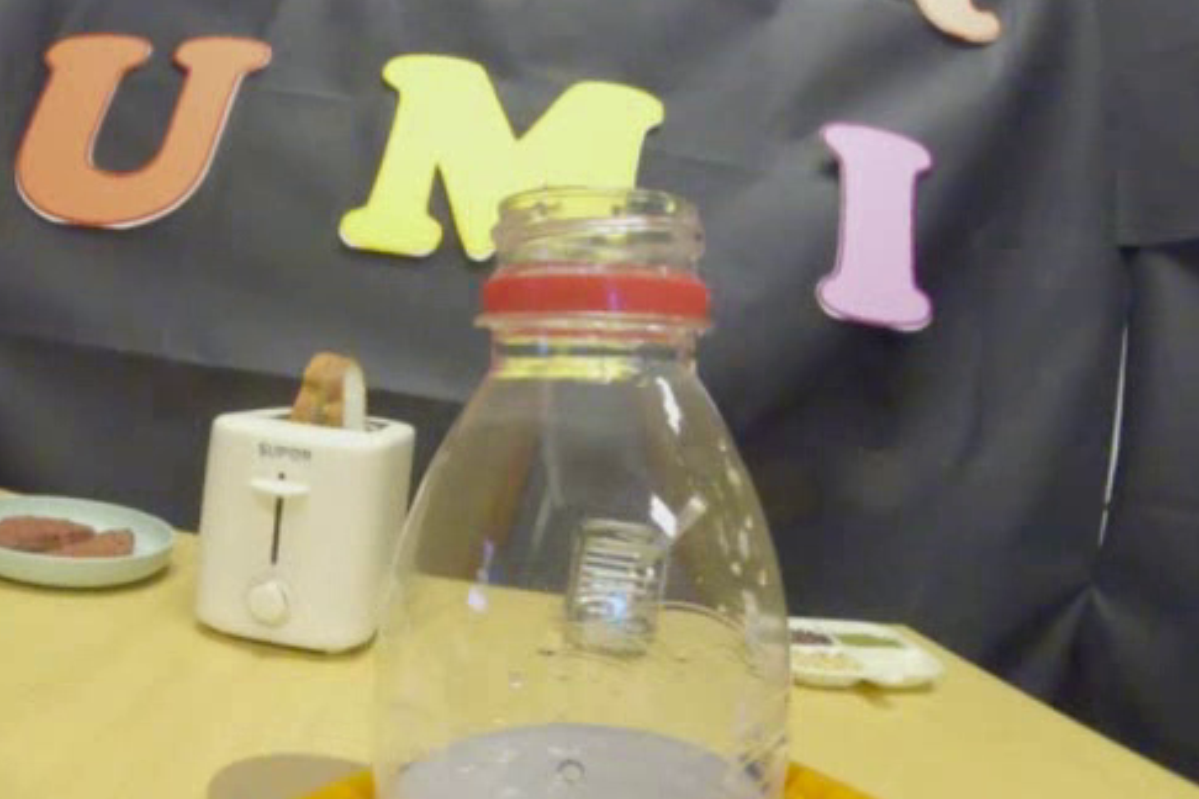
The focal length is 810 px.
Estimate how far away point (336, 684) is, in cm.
43.6
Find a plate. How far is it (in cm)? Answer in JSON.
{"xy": [60, 570], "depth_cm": 48.1}
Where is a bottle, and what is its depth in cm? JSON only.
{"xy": [585, 607], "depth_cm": 9.8}
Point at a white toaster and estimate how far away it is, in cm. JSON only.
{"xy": [302, 509], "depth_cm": 47.5}
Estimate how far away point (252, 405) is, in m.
0.828
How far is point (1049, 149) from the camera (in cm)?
96.8
